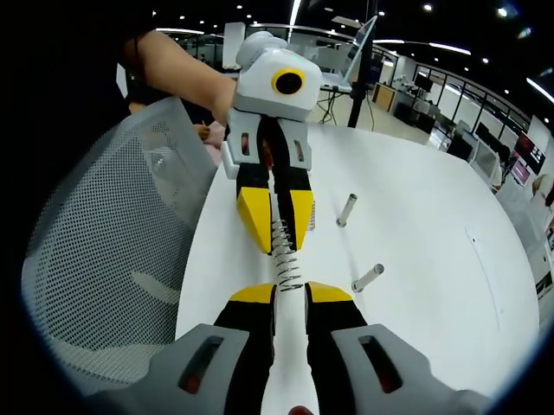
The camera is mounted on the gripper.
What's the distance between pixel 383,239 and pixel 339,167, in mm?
197 millimeters
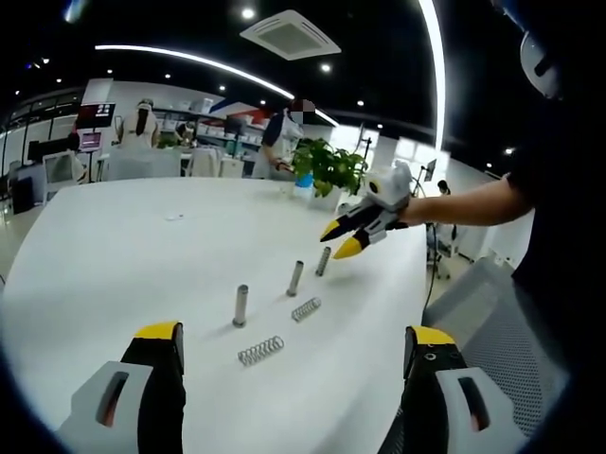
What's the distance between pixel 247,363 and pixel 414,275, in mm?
477 millimeters
